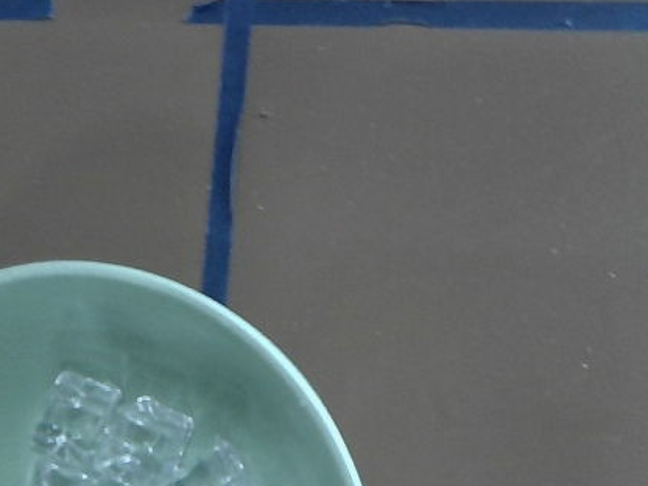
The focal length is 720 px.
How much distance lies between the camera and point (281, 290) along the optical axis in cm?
25.0

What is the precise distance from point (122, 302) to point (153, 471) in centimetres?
4.8

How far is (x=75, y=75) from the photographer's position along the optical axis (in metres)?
0.259

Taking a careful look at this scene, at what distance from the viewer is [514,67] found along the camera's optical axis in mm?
238

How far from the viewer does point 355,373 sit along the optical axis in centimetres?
24.7

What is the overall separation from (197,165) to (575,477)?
0.534ft

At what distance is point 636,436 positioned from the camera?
23.6 centimetres

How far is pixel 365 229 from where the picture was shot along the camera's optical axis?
24.6 centimetres

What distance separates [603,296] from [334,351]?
0.090 m

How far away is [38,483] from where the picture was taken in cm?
20.9

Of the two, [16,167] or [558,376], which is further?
[16,167]

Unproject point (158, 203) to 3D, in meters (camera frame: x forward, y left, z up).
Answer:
(0.255, 0.059, 0.014)

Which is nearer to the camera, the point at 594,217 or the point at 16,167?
the point at 594,217

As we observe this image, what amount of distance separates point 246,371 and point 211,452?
0.079 feet

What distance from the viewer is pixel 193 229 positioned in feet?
0.832

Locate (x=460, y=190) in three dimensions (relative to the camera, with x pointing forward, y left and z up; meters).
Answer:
(0.241, -0.046, 0.018)

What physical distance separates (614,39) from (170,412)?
0.182m

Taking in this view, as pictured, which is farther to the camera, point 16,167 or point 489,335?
point 16,167

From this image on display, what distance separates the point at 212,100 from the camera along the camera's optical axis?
0.252 meters

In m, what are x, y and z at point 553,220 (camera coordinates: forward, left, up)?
(0.238, -0.075, 0.008)

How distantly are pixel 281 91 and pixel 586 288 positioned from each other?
0.398ft
